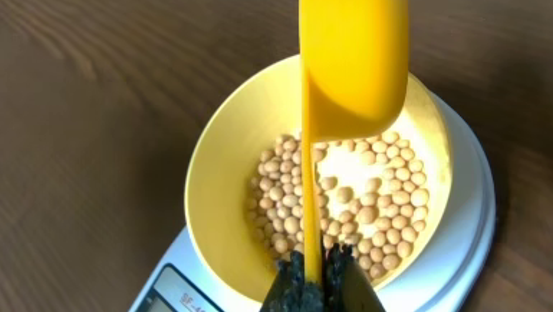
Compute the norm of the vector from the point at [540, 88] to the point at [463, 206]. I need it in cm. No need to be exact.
~10 cm
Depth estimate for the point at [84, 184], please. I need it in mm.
~371 mm
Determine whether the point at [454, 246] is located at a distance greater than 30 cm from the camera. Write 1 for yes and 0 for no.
0
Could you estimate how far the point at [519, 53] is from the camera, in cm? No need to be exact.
~27 cm
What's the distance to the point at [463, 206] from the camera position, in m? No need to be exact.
~0.21 m
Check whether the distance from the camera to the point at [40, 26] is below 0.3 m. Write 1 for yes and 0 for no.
0
